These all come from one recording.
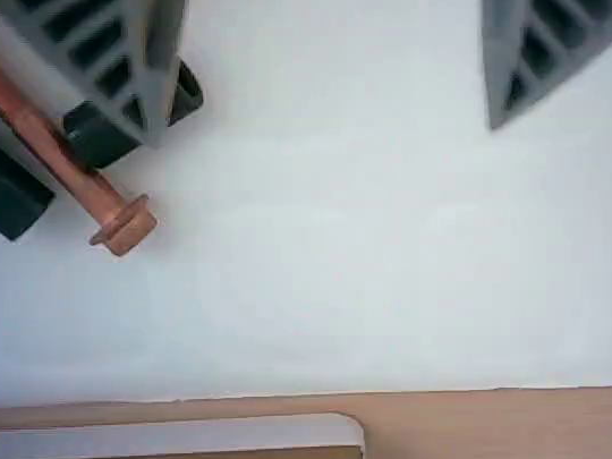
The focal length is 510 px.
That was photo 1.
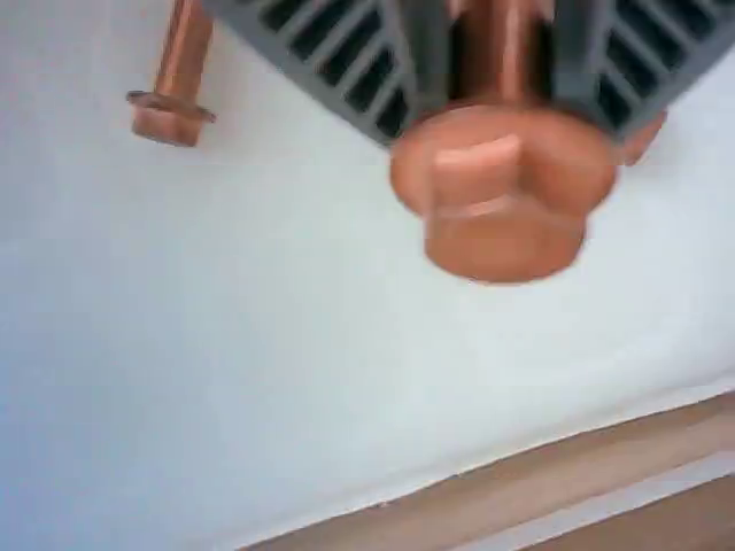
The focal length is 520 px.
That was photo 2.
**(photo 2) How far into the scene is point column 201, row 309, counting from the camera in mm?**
278 mm

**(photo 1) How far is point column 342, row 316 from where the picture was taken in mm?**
225 mm

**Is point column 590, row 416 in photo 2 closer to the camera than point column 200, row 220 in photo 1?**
no

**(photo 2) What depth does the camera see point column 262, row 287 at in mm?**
279 mm

